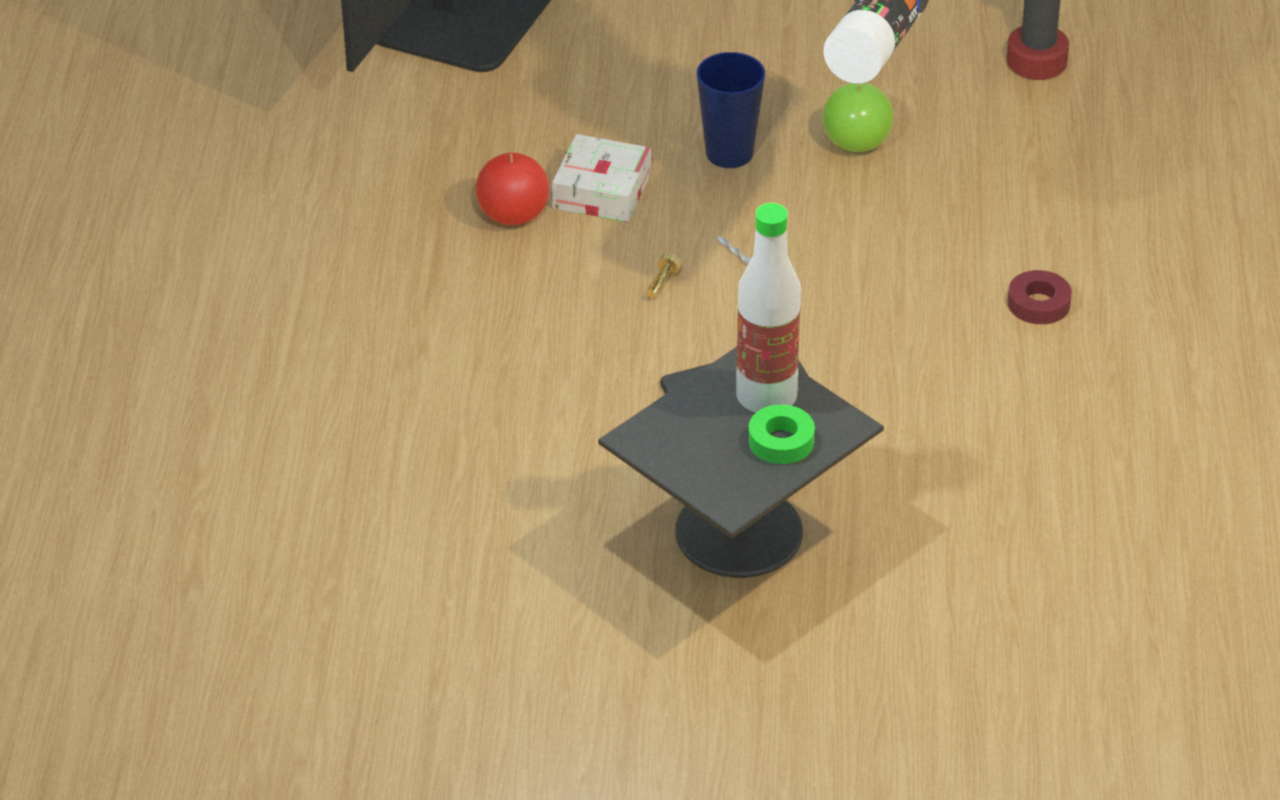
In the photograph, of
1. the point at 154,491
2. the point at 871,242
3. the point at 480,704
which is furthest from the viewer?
the point at 871,242

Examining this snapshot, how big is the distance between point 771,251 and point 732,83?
0.65 meters

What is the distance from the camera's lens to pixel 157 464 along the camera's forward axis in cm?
357.7

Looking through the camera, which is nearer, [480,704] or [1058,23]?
[480,704]

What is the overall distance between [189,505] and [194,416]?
0.433 feet

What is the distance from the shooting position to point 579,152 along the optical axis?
3.88 m

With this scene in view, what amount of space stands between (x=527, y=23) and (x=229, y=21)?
354 mm

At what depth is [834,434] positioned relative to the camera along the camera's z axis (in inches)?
133.92

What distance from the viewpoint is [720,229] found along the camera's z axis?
3.85 m

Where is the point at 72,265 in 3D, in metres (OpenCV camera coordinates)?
(-0.619, -0.147, 3.807)

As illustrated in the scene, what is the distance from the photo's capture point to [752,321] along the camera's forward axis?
3347 mm

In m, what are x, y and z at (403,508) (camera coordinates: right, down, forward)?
(-0.239, 0.110, 3.528)

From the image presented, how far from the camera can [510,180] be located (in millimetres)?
3802

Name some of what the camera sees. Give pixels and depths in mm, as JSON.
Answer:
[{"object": "bottle", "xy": [768, 317], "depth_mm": 3337}, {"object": "cup", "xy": [730, 106], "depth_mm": 3852}]

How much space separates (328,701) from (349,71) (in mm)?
847

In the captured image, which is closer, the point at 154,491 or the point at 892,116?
the point at 154,491

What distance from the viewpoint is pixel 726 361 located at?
3.48 m

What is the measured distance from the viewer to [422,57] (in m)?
4.08
